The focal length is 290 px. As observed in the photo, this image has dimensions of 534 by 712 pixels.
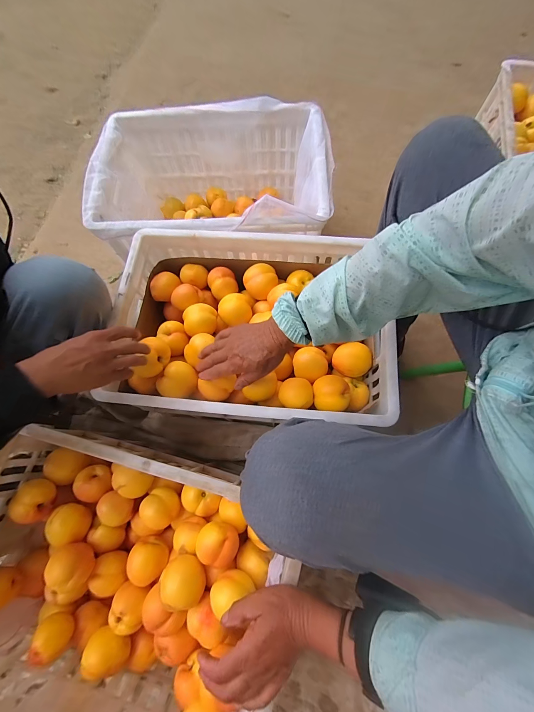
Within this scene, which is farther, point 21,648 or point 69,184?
point 69,184

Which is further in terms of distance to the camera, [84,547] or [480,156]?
[84,547]

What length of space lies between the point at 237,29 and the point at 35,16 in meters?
0.966

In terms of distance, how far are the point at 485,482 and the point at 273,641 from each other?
0.300m

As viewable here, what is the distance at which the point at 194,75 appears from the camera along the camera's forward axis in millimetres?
1138

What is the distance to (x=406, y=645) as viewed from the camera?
0.888ft

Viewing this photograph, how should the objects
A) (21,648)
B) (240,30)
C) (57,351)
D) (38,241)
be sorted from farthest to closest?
(240,30), (38,241), (21,648), (57,351)

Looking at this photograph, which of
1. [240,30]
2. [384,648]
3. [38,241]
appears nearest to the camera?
[384,648]

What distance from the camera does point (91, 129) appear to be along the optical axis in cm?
115.6

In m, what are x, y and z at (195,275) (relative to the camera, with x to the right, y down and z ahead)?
(-0.155, -0.173, 0.621)

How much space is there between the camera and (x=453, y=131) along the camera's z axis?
1.221 feet

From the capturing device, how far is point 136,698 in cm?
43.2

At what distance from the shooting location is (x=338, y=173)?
1.002 meters

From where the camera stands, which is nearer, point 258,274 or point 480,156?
point 480,156

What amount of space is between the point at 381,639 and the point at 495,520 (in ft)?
0.538

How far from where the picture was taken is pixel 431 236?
297 mm

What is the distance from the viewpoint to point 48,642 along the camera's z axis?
434 mm

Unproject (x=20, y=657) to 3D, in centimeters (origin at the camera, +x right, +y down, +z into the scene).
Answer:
(-38.5, 47.2, 44.9)

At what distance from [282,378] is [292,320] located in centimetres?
21.1

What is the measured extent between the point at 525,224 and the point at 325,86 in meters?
1.359

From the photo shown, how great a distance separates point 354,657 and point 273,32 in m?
1.779

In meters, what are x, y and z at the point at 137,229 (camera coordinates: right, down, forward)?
(-0.262, -0.257, 0.582)

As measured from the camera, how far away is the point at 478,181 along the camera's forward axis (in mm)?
264
